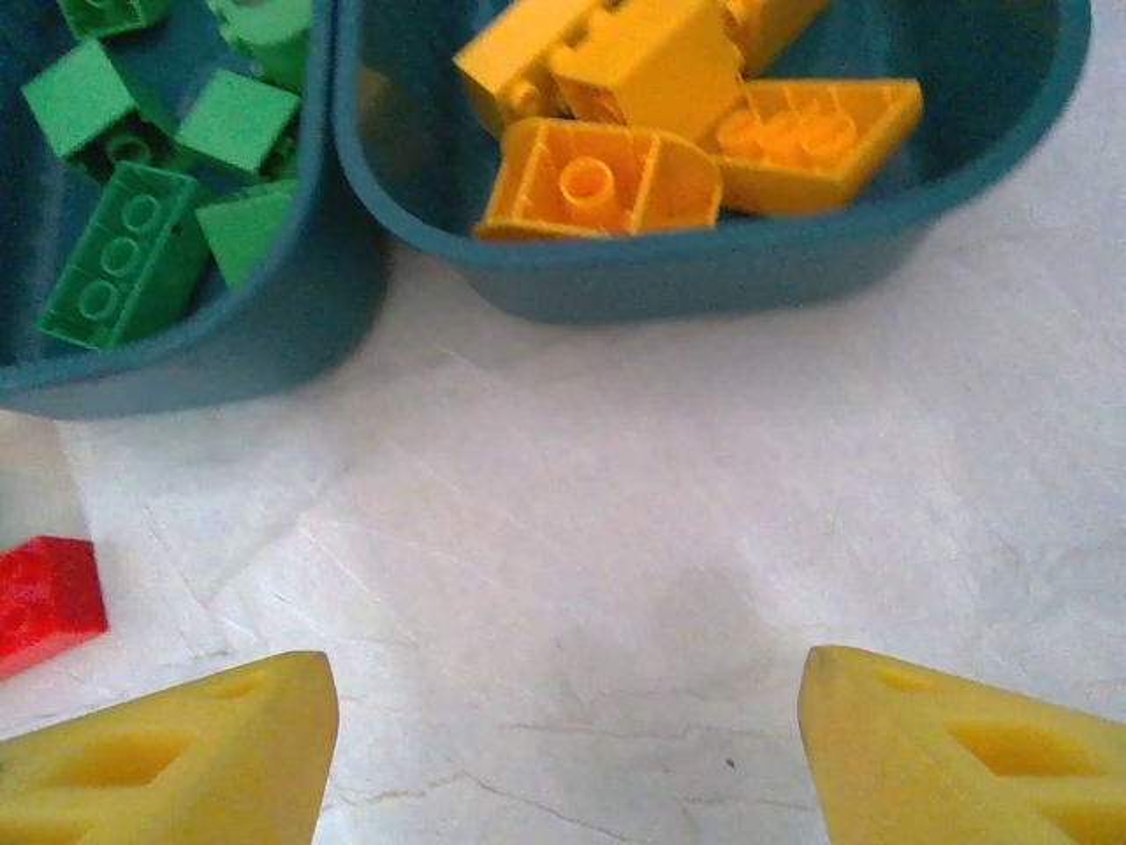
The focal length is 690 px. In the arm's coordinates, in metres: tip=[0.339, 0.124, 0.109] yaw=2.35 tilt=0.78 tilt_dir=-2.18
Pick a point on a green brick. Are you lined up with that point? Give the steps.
Green brick: at (127, 282)
Going straight down, the gripper lands at: (630, 664)
Offset right in the picture: about -0.157 m
Offset up in the picture: about 0.119 m
Picture right, in the arm's axes = (cos(yaw), sin(yaw)) = (cos(2.35), sin(2.35)) = (-0.703, 0.711)
Picture up, in the arm's axes = (-sin(yaw), cos(yaw)) = (-0.711, -0.703)
Move = offset right * picture right + offset up * picture up = -0.157 * (-0.703, 0.711) + 0.119 * (-0.711, -0.703) = (0.026, -0.195) m
New position = tip + move = (0.339, 0.124) + (0.026, -0.195) = (0.365, -0.071) m
Distance to move = sqrt(0.026^2 + (-0.195)^2) = 0.197 m
Lined up (within 0.02 m)? 0.197 >= 0.02, so no
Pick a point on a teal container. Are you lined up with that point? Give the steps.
Teal container: at (994, 62)
Going straight down, the gripper lands at: (630, 664)
Offset right in the picture: about 0.095 m
Offset up in the picture: about 0.134 m
Picture right, in the arm's axes = (cos(yaw), sin(yaw)) = (cos(2.35), sin(2.35)) = (-0.703, 0.711)
Picture up, in the arm's axes = (-sin(yaw), cos(yaw)) = (-0.711, -0.703)
Move = offset right * picture right + offset up * picture up = 0.095 * (-0.703, 0.711) + 0.134 * (-0.711, -0.703) = (-0.162, -0.027) m
New position = tip + move = (0.339, 0.124) + (-0.162, -0.027) = (0.177, 0.097) m
Distance to move = sqrt((-0.162)^2 + (-0.027)^2) = 0.164 m
Lined up (within 0.02 m)? 0.164 >= 0.02, so no
